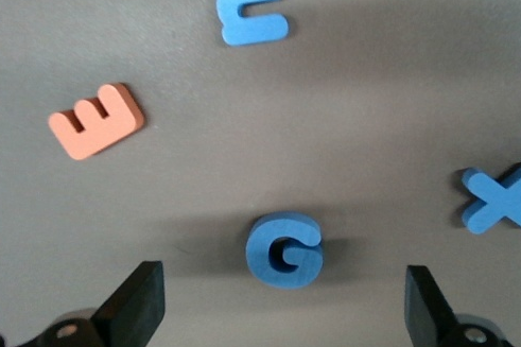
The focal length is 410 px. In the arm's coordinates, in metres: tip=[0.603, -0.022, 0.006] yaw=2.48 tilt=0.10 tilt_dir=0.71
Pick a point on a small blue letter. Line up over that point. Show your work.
Small blue letter: pixel (292, 264)
Where the gripper would land: (286, 276)
Offset right in the picture: about 0.002 m
Offset up in the picture: about 0.002 m
Picture right, in the arm's axes = (cos(yaw), sin(yaw)) = (cos(2.48), sin(2.48)) = (-0.789, 0.614)
Picture up, in the arm's axes = (-sin(yaw), cos(yaw)) = (-0.614, -0.789)
Move = offset right * picture right + offset up * picture up = 0.002 * (-0.789, 0.614) + 0.002 * (-0.614, -0.789) = (-0.003, 0.000) m
Target = tip + move = (0.603, -0.022) + (-0.003, 0.000) = (0.600, -0.022) m
Length of the move = sqrt((-0.003)^2 + 0.000^2) = 0.003 m
Lined up to begin with (within 0.02 m)? 0.003 < 0.02, so yes
